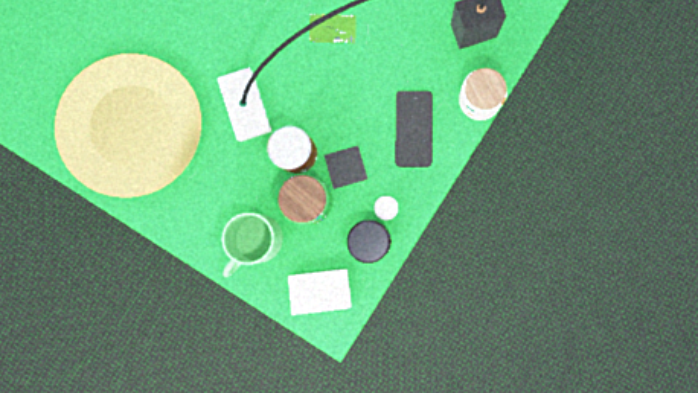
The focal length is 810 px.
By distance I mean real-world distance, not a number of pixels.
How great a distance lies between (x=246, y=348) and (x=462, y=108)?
1158mm

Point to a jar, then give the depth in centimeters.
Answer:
[305,200], 139.0 centimeters

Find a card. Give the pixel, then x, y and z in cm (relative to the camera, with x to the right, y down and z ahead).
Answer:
(334, 29), at (-2.7, -31.1, 151.1)

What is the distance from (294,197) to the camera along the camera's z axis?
1392 mm

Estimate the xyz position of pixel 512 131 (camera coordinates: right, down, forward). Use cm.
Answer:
(47.5, -18.7, 232.1)

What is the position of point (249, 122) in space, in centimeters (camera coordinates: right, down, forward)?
(-17.8, -13.3, 148.2)

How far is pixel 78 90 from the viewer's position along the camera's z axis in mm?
1523

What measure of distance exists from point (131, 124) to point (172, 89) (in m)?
0.098

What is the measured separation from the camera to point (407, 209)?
148.6 centimetres

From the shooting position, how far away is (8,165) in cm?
241.8

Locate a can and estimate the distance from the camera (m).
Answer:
(369, 241), 1.378 m

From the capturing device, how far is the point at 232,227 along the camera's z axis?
144.6cm

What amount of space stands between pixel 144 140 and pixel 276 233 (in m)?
0.311

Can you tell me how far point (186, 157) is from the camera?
1.500 meters

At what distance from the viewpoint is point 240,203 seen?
1508mm

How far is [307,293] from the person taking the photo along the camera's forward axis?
57.59 inches

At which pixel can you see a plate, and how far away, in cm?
(128, 125), 152.5 cm
